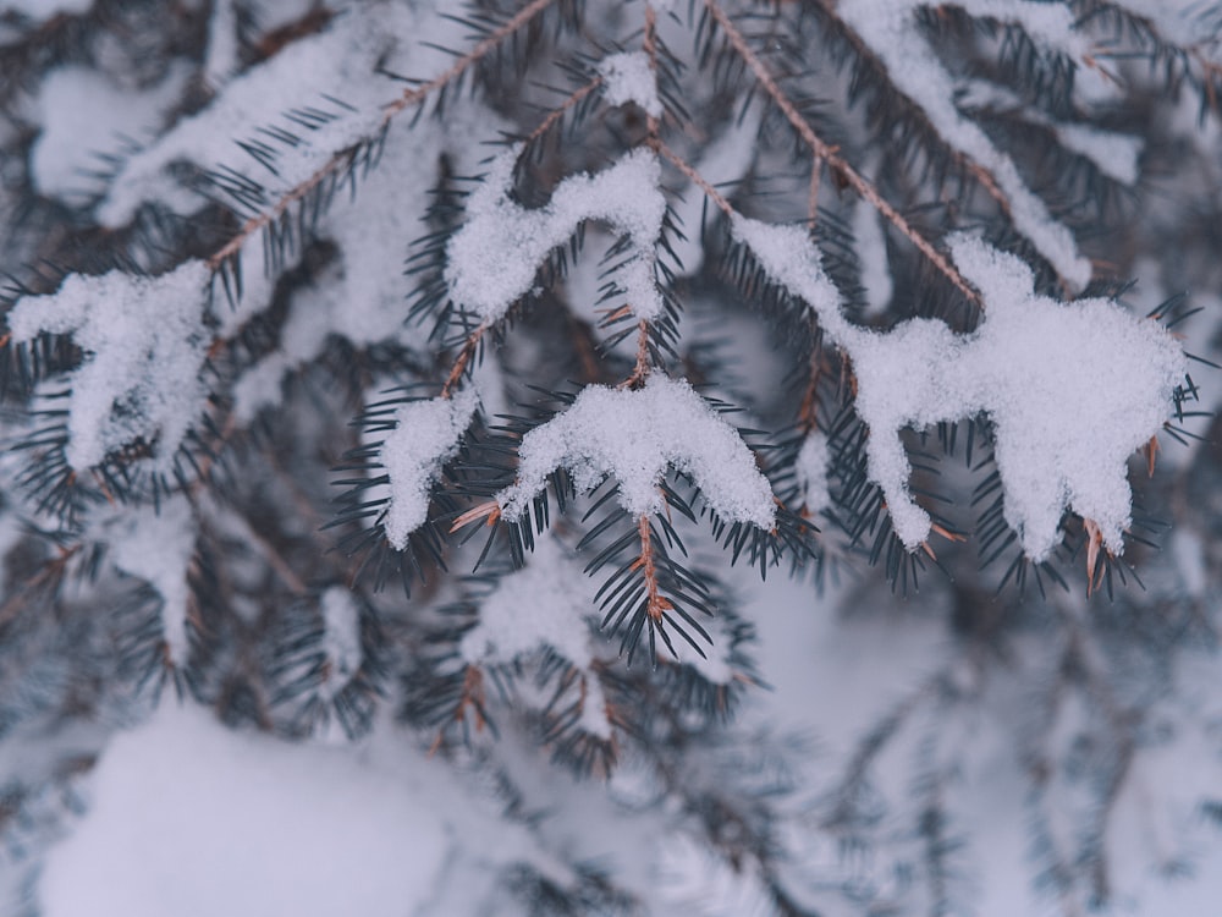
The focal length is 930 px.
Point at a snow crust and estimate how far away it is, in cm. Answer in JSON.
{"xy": [1008, 379], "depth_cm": 32.1}
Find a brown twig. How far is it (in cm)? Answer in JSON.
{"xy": [650, 574], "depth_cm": 29.9}
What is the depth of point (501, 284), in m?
0.33
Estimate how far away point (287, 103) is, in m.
0.40
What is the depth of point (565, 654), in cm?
39.6
